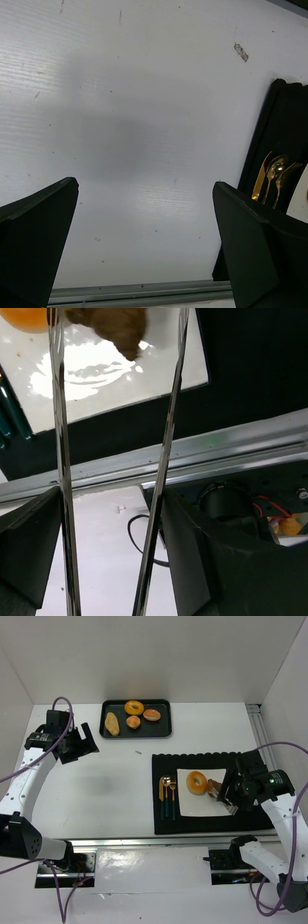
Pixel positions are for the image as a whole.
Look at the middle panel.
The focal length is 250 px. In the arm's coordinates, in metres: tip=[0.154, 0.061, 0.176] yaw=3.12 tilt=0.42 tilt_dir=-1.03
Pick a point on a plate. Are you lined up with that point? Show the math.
Plate: at (122, 378)
Going straight down, the gripper lands at: (149, 410)
Offset right in the image ≈ -0.030 m
Offset up in the image ≈ 0.033 m
Image right, in the arm's axes = (cos(yaw), sin(yaw)) = (cos(3.12), sin(3.12)) = (-1.000, 0.022)
Image up, in the arm's axes = (-sin(yaw), cos(yaw)) = (-0.022, -1.000)
Move = offset right × image right + offset up × image up = -0.030 × (-1.000, 0.022) + 0.033 × (-0.022, -1.000) = (0.029, -0.034) m
Target = tip + move = (0.154, 0.061) + (0.029, -0.034) = (0.183, 0.027) m
Length of the move = √(0.029² + (-0.034)²) = 0.045 m
Lined up (within 0.02 m)? 0.045 ≥ 0.02, so no
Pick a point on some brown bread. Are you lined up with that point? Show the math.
Brown bread: at (115, 324)
Going straight down, the gripper lands at: (149, 410)
Offset right in the image ≈ -0.032 m
Offset up in the image ≈ 0.085 m
Image right, in the arm's axes = (cos(yaw), sin(yaw)) = (cos(3.12), sin(3.12)) = (-1.000, 0.022)
Image up, in the arm's axes = (-sin(yaw), cos(yaw)) = (-0.022, -1.000)
Move = offset right × image right + offset up × image up = -0.032 × (-1.000, 0.022) + 0.085 × (-0.022, -1.000) = (0.030, -0.086) m
Target = tip + move = (0.154, 0.061) + (0.030, -0.086) = (0.184, -0.025) m
Length of the move = √(0.030² + (-0.086)²) = 0.091 m
Lined up (within 0.02 m)? 0.091 ≥ 0.02, so no
